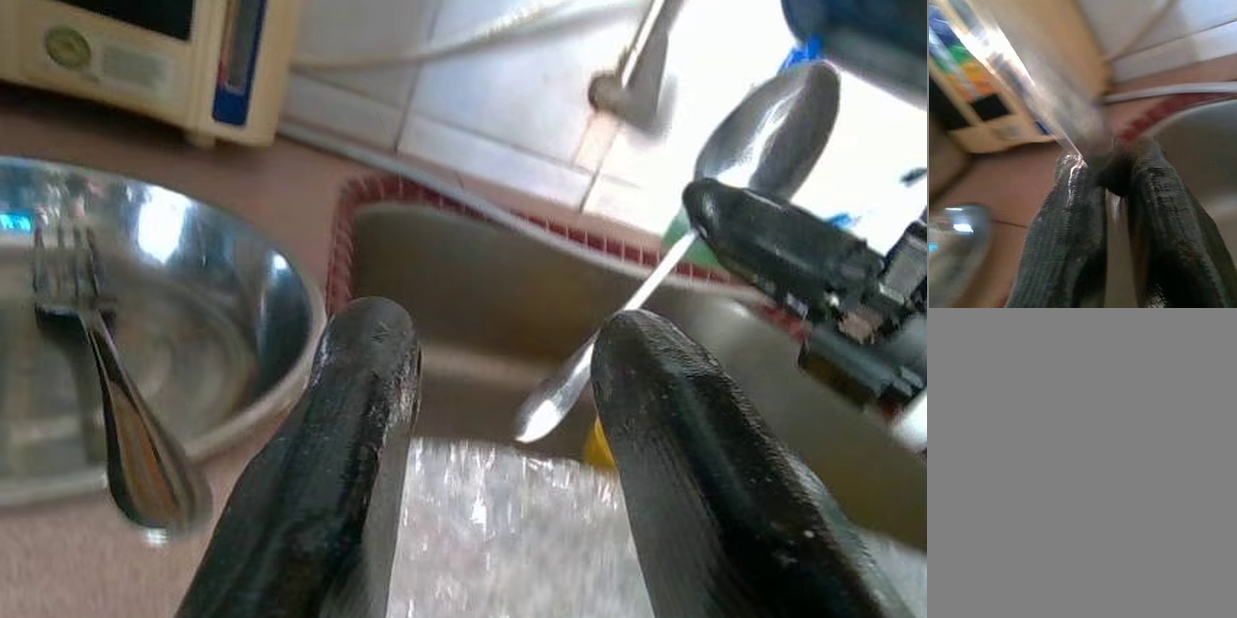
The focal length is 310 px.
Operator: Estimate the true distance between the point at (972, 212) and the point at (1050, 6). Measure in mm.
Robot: 237 mm.
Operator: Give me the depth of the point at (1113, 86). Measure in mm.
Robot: 439 mm.
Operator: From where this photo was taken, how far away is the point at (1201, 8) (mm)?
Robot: 331 mm.
